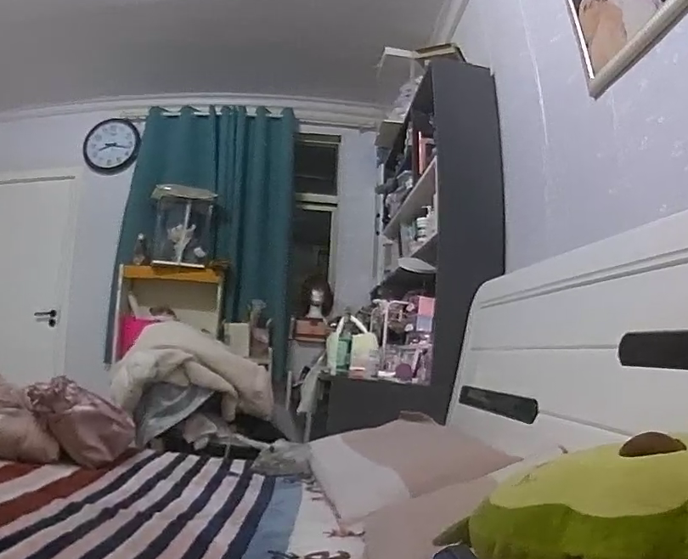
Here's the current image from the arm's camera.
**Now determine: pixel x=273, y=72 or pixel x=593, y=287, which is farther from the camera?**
pixel x=273, y=72

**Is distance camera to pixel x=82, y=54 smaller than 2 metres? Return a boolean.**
False

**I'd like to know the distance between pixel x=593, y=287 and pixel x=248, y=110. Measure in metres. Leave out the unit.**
2.98

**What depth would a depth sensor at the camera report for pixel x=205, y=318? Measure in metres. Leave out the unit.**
3.12

